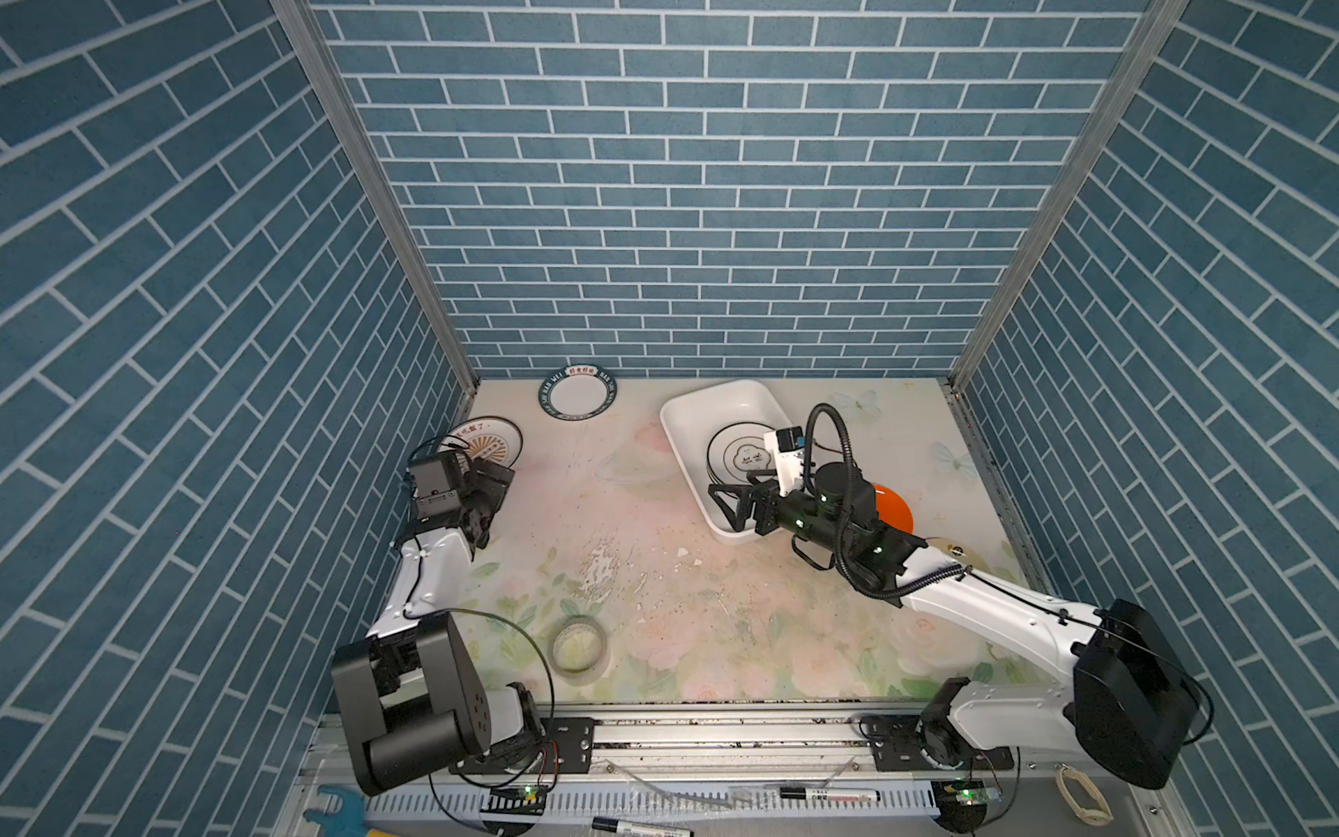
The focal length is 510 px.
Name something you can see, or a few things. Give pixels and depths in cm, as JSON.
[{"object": "clear tape roll", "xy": [579, 647], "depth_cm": 84.8}]
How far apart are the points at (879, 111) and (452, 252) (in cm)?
82.4
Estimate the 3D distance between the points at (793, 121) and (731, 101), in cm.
10.9
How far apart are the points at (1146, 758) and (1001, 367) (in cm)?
87.2
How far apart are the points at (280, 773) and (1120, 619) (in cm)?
101.5
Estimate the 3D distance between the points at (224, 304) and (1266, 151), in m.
1.251
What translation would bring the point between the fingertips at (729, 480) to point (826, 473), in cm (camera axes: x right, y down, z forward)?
10.9, -2.5, -15.6
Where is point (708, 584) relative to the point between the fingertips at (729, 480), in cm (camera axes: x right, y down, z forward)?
-2.7, 19.9, 13.6
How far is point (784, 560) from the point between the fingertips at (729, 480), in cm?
26.1
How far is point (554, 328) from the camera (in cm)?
117.5
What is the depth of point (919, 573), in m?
0.564
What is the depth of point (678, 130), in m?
0.852
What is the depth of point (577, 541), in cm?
97.7
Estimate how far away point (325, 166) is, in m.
0.803
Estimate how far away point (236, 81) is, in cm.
64.5
